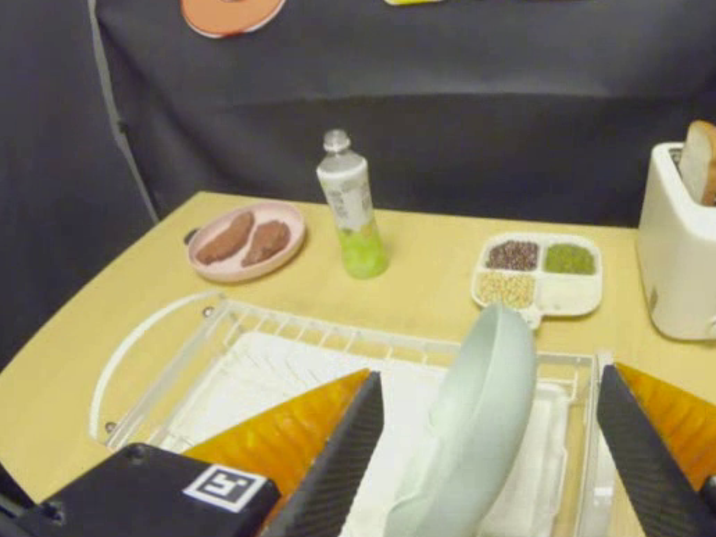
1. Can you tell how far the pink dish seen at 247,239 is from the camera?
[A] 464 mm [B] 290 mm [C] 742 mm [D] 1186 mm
[C]
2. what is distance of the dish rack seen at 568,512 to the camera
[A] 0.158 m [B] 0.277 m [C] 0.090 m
[B]
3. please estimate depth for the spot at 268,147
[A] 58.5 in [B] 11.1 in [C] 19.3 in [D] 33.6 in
[D]
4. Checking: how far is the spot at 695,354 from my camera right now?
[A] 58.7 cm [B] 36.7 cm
[B]
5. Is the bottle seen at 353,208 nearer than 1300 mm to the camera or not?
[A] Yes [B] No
[A]
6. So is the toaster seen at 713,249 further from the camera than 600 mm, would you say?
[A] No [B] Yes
[A]
